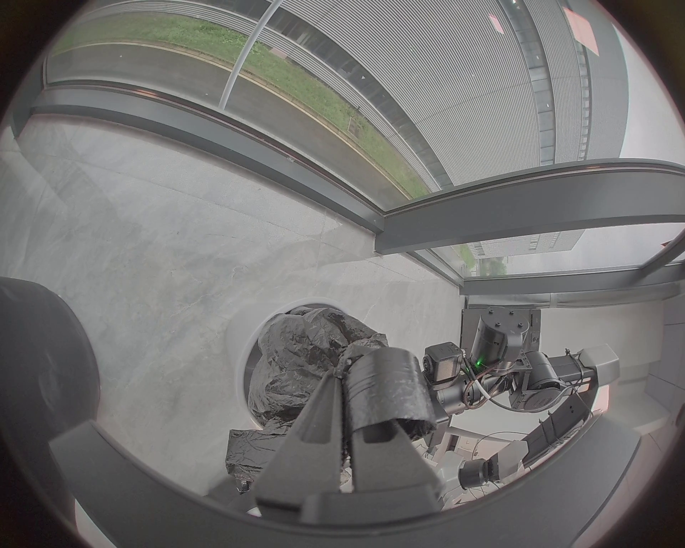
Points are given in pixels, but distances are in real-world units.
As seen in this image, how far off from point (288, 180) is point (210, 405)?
60.6 cm

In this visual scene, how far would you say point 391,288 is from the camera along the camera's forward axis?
2.733 feet

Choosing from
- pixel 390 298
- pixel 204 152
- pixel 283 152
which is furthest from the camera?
pixel 390 298

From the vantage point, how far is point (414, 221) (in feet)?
2.10

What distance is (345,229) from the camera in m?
0.65

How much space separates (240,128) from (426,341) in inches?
53.39

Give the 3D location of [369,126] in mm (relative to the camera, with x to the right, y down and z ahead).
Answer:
(63, -352, 365)

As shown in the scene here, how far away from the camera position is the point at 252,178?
1.403 ft

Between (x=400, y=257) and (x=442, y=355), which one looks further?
(x=400, y=257)

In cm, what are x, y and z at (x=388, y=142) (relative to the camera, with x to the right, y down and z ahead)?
(11.7, -33.8, 40.3)

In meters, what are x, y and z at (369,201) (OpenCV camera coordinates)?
(0.100, -0.280, 0.668)

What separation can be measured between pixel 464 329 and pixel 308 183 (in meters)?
2.11

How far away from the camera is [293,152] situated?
456 mm

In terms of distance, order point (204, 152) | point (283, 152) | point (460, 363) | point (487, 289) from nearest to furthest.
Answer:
point (460, 363)
point (204, 152)
point (283, 152)
point (487, 289)

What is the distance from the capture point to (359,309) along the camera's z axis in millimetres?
680

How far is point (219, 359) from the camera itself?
354mm

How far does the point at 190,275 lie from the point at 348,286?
0.47 metres

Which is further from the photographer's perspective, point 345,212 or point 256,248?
point 345,212

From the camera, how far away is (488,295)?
171.8 cm

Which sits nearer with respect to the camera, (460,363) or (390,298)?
(460,363)

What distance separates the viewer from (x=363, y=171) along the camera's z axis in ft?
1.72

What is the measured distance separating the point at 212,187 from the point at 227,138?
124 mm

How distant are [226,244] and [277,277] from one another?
15.2 centimetres
